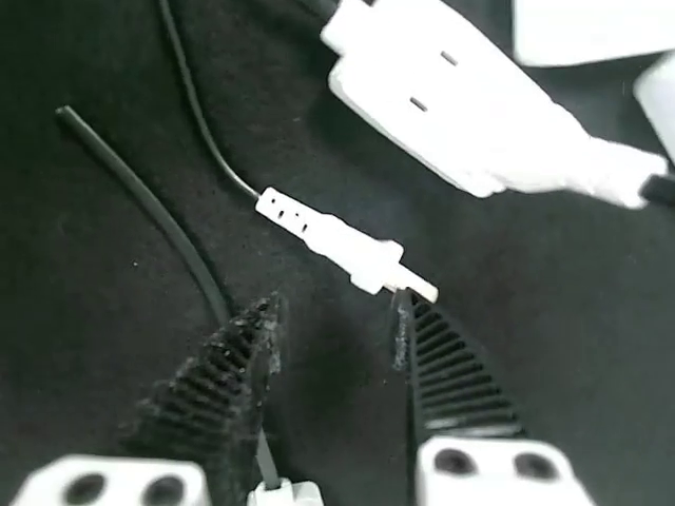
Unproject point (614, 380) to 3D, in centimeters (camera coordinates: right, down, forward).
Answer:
(10.6, 5.0, 18.0)

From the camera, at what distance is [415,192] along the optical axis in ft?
0.465

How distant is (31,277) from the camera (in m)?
0.131

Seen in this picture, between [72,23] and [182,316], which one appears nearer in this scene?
[72,23]

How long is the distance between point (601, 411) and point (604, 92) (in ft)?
0.391

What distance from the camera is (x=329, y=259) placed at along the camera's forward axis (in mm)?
144

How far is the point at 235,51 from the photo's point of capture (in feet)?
0.396

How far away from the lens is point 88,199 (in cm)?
12.6

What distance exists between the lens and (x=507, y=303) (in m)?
0.160

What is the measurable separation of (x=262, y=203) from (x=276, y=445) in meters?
0.086

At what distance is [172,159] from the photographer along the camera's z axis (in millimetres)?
127

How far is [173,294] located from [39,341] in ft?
0.130

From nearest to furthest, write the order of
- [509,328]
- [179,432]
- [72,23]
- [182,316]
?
1. [179,432]
2. [72,23]
3. [182,316]
4. [509,328]

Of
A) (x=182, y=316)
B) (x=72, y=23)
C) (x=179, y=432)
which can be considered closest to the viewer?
(x=179, y=432)

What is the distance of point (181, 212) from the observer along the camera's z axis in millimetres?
132

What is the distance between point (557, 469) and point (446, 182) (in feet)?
0.290

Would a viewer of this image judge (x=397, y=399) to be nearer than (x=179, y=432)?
No

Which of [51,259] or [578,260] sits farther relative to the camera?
[578,260]

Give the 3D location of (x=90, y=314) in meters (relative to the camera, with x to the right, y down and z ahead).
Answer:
(-0.069, 0.020, 0.137)

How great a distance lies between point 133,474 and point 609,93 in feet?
0.505

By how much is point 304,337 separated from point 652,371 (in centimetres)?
13.5

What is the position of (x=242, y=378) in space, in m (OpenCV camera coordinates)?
(-0.018, 0.027, 0.099)

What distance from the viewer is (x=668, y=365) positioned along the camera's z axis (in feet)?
0.598
